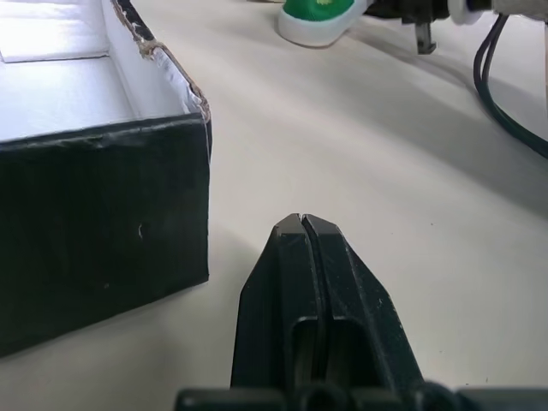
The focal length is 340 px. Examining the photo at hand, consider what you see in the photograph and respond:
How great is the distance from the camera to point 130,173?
7.4cm

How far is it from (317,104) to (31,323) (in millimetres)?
187

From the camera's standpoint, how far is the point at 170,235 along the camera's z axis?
0.095m

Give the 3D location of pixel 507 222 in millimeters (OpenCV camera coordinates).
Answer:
(125, 8, 179)

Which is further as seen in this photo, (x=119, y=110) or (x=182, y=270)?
(x=119, y=110)

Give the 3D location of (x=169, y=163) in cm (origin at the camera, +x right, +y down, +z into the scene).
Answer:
(-2.4, -1.0, 7.8)

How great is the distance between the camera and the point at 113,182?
74 millimetres

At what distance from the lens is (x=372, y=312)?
6.2 centimetres

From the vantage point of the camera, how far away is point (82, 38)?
0.632 ft

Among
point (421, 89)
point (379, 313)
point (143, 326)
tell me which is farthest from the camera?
point (421, 89)

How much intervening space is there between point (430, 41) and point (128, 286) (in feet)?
1.001

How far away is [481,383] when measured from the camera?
0.121 metres

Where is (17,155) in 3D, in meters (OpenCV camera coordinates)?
(-0.046, -0.009, 0.060)

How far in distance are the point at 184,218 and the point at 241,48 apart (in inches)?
7.78

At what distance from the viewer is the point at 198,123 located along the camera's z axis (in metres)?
0.075

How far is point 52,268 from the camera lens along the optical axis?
0.081m

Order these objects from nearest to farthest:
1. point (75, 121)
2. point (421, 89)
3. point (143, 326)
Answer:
point (143, 326), point (75, 121), point (421, 89)

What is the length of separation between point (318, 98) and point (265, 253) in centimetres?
16.9

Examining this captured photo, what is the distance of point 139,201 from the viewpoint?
0.264 ft

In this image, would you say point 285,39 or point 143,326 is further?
point 285,39

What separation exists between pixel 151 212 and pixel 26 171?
1.11 inches

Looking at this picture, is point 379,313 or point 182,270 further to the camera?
point 182,270

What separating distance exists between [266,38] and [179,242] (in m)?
0.222
